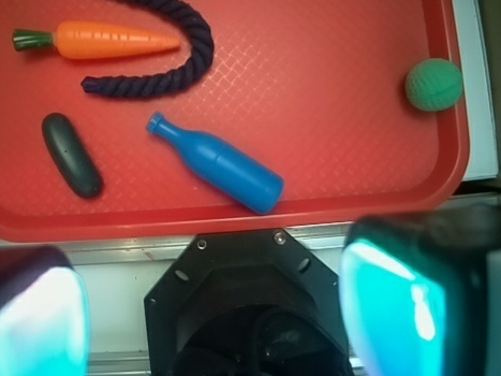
### Compute the norm of the vector from the plastic pickle at pixel x=71, y=156 to the green ball at pixel x=433, y=84. Give it in millimeters. Roughly is fine. Answer in a sentence.
In the real scene, the plastic pickle and the green ball are separated by 280 mm, point to point.

### the depth at the plastic pickle (millimeters)? Roughly is fine. Answer in a sentence.
Along the camera's viewing axis, the plastic pickle is 267 mm out.

### Grasp planning: width of the plastic pickle (millimeters)? Roughly is fine. Answer in a sentence.
The span of the plastic pickle from edge to edge is 25 mm.

### What's the range from the camera to the orange carrot (millimeters)? Roughly is fine. Answer in a sentence.
Looking through the camera, the orange carrot is about 268 mm away.

### What is the distance between the orange carrot at pixel x=101, y=42 and the red tray at pixel x=321, y=10, measured point to point (millimeters)? Roughly is fine. Answer in a sentence.
The straight-line distance between the orange carrot and the red tray is 180 mm.

### Tell me if the green ball would slide into a 78 mm opening without touching the sides. (yes/no)
yes

